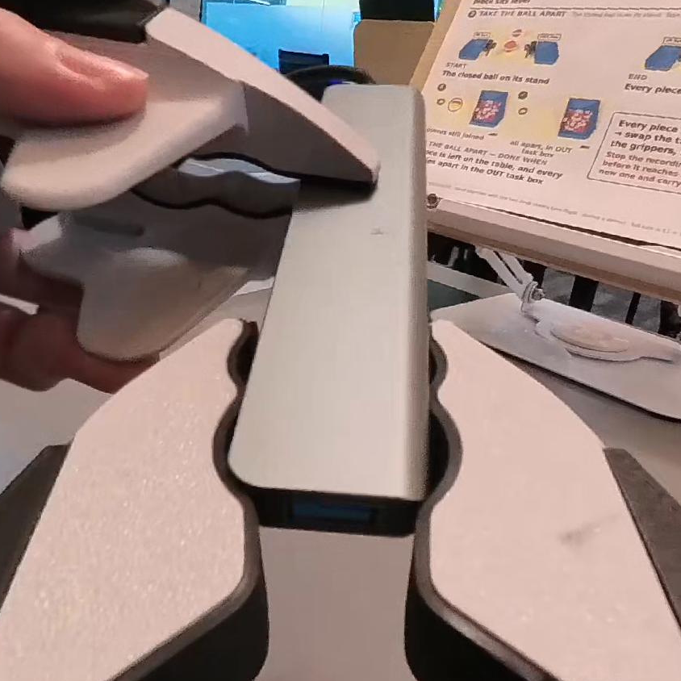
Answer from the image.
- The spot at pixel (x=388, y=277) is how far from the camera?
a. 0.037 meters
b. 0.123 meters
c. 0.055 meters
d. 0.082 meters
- b
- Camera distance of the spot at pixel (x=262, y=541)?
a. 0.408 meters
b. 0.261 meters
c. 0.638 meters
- b
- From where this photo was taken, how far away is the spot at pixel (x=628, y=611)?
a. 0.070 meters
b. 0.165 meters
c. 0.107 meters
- a
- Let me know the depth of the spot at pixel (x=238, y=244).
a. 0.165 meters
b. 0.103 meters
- a
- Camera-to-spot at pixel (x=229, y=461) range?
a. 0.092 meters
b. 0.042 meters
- a
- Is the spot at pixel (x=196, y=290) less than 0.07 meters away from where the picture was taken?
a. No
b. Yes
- a
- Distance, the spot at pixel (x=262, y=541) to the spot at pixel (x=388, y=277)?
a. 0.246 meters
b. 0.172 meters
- b
